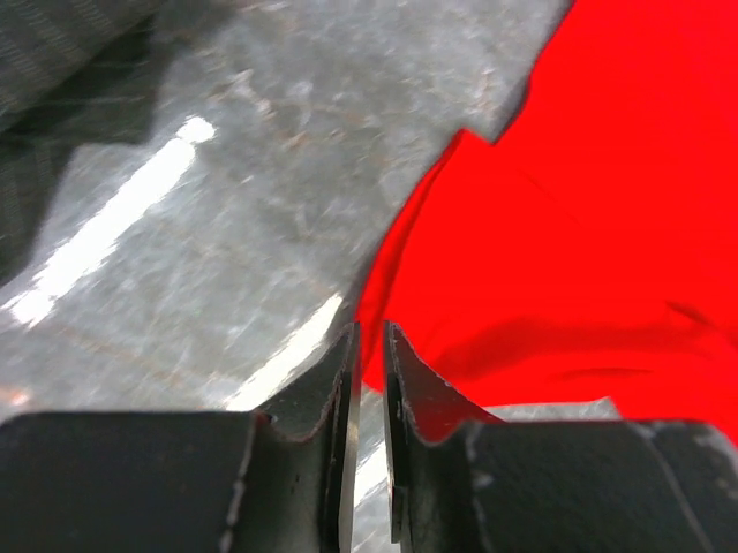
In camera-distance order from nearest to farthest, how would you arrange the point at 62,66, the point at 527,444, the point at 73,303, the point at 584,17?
the point at 527,444 → the point at 62,66 → the point at 73,303 → the point at 584,17

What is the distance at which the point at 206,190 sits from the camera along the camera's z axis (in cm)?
19.3

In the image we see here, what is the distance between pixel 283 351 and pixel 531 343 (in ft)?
0.448

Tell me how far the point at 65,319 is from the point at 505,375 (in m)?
0.215

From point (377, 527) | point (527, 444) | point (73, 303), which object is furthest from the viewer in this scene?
point (377, 527)

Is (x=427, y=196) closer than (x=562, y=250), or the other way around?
(x=427, y=196)

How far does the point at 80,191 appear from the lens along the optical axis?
180 mm

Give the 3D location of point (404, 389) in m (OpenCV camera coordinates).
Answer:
(0.006, 0.022, 0.090)

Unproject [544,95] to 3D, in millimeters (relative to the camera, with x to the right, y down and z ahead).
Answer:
(84, -91, 223)

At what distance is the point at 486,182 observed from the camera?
8.88 inches

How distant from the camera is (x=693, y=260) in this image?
0.277 metres

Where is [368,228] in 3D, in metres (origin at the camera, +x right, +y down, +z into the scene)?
(-0.003, -0.024, 0.217)

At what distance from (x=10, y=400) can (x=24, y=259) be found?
6.3 cm

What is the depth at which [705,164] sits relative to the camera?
263 millimetres

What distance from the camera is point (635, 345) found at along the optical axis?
279mm

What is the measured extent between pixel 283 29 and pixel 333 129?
4.4 cm

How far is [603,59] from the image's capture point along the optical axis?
228 mm

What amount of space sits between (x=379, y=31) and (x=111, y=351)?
0.184 metres

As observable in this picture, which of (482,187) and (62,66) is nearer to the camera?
(62,66)

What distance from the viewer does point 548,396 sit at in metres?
0.265

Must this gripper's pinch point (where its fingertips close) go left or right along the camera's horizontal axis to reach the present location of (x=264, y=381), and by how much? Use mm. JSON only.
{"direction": "left", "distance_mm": 53}

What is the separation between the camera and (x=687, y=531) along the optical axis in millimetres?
29

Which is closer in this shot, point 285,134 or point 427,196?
point 285,134

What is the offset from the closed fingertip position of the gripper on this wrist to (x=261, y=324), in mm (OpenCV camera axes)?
(-52, 3, 65)

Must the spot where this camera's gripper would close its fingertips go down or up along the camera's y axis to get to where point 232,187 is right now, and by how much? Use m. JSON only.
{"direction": "up", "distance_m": 0.058}

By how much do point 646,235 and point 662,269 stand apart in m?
0.026

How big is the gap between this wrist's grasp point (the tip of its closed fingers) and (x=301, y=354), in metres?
0.084
